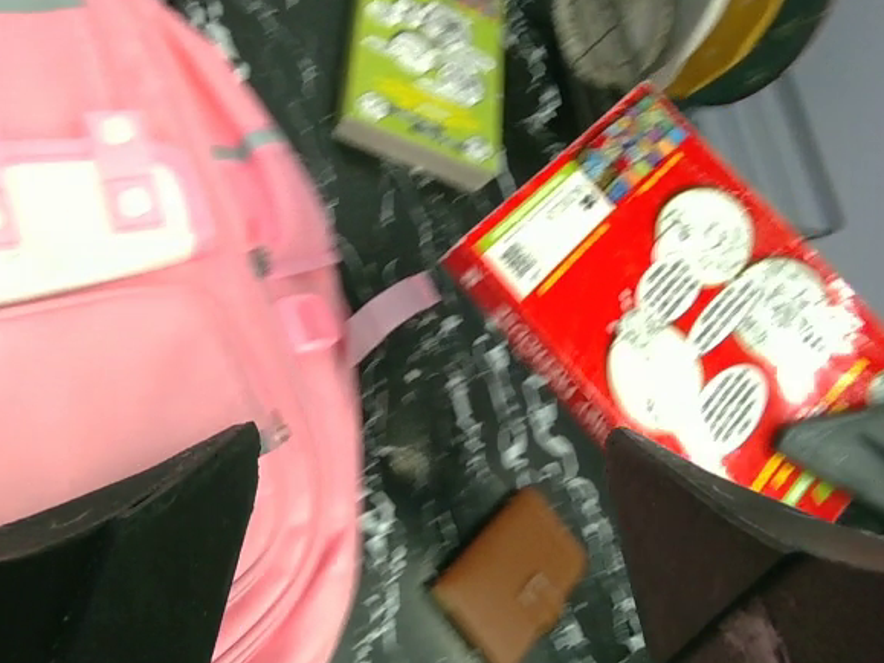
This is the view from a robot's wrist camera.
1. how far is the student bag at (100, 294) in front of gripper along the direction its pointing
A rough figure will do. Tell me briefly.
10 centimetres forward.
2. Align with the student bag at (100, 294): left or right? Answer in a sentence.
Pretty sure it's left.
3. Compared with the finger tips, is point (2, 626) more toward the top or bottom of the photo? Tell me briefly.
Point (2, 626) is nearer the bottom of the photo than the finger tips.
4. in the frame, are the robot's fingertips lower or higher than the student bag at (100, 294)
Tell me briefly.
The robot's fingertips are lower in the frame.
